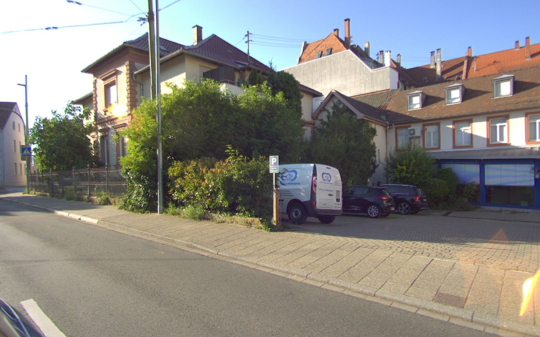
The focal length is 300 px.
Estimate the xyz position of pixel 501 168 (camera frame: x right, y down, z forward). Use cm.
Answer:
(1423, -2, 1912)

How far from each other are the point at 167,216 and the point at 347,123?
13.6 m

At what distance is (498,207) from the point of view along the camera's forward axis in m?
19.3

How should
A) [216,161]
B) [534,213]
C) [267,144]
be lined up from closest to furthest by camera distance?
[216,161]
[267,144]
[534,213]

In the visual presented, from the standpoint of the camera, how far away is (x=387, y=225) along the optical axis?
10.4 metres

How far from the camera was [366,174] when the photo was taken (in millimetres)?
21759

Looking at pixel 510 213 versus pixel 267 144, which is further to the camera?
pixel 510 213

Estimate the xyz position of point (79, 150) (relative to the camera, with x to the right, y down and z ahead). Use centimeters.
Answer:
(-1281, -115, 1989)

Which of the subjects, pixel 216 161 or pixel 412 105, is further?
pixel 412 105

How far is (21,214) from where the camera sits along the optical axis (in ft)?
40.0

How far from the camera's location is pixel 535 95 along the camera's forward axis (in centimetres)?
2148

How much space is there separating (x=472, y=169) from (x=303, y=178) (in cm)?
1698

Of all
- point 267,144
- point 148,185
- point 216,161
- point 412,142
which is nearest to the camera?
point 216,161

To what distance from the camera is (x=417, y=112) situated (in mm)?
26190

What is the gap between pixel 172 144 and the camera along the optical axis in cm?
1033

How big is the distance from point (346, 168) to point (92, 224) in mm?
14390

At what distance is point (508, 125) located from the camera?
2191cm

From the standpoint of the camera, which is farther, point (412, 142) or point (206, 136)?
point (412, 142)

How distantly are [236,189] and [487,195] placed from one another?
18.8m

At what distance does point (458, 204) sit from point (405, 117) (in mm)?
9105

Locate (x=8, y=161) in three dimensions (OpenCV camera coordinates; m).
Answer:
(-39.77, -1.07, 44.65)

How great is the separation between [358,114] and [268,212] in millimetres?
16876

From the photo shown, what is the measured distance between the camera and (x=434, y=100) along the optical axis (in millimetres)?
26442
